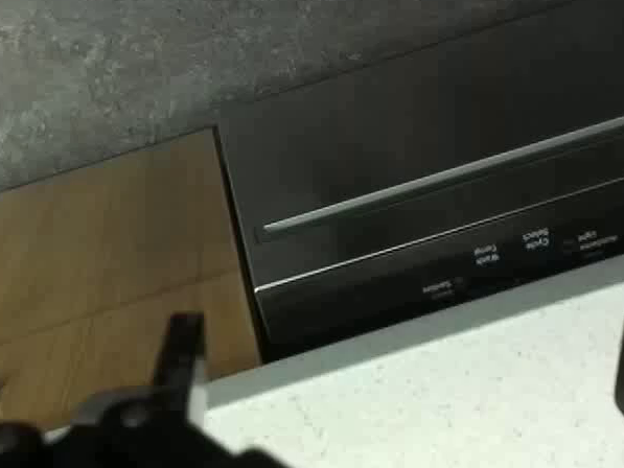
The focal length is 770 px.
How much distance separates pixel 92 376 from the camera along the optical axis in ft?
1.595

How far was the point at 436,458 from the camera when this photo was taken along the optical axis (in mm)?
421

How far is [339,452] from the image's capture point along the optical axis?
0.413m

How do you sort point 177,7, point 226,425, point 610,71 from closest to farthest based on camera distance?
point 226,425 → point 610,71 → point 177,7

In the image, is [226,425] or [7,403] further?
[7,403]

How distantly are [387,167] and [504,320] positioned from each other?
0.815 feet

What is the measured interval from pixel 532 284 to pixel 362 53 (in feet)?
2.958

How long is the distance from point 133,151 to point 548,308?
865 millimetres

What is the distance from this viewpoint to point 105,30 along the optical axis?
1196 mm

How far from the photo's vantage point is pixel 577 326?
40.9 cm

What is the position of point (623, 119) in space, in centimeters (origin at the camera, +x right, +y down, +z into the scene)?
(22.6, -8.3, 57.8)

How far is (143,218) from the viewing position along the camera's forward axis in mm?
803

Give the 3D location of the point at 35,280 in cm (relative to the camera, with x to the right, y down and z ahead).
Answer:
(-26.5, 4.5, 71.6)

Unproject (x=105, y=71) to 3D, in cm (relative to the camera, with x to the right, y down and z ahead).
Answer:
(-33.4, -26.2, 121.8)

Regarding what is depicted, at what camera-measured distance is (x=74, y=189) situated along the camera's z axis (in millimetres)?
1042

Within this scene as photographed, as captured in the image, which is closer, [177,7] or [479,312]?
[479,312]

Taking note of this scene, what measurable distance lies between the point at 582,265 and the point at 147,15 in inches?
36.15

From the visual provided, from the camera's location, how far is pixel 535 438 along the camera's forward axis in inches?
16.68

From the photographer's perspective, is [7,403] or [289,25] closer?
[7,403]

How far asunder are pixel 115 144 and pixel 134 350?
2.682ft

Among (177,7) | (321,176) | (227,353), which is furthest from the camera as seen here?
(177,7)

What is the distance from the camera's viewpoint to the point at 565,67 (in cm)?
79.1

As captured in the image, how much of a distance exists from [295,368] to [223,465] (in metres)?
0.325
